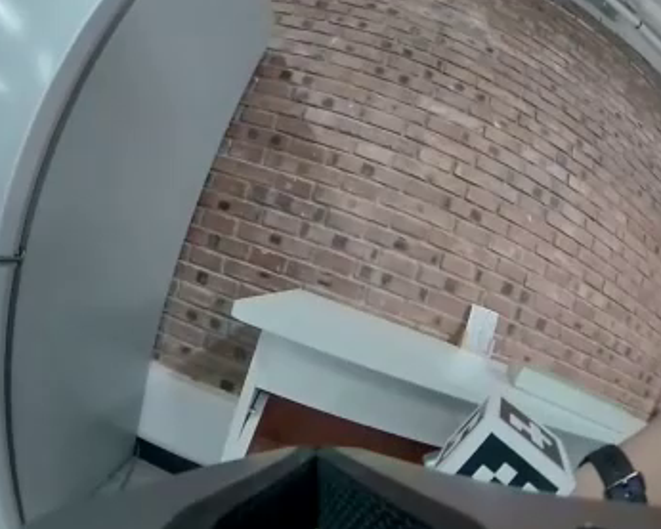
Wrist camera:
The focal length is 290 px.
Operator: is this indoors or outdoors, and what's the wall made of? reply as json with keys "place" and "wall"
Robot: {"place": "indoors", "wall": "brick"}
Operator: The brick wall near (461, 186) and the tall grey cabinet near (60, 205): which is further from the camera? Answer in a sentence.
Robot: The brick wall is further away.
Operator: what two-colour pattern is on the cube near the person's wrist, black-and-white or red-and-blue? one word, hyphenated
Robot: black-and-white
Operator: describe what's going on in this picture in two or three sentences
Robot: a white piece of furniture with an open drawer stands against a brown brick wall, next to a tall grey unit on the left. on the right, someone's arm with a dark watch or band on the wrist is by a cube with black and white markers. the dark gripper shows along the bottom edge.
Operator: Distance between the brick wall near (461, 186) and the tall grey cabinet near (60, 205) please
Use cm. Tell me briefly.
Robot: Just about 97.2 centimeters.
